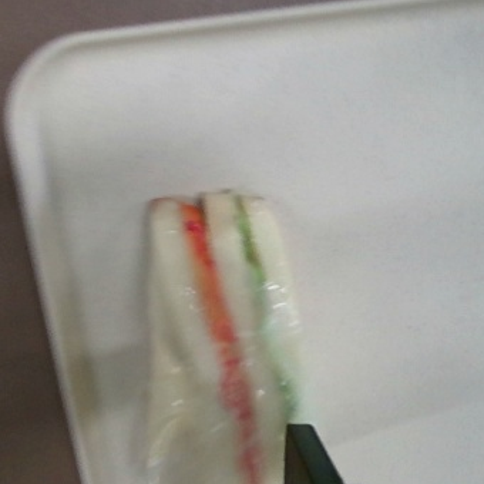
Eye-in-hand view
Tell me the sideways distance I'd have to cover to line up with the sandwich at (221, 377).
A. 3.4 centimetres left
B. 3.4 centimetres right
B. 3.4 centimetres right
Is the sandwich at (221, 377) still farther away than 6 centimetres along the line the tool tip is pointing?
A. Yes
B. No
A. Yes
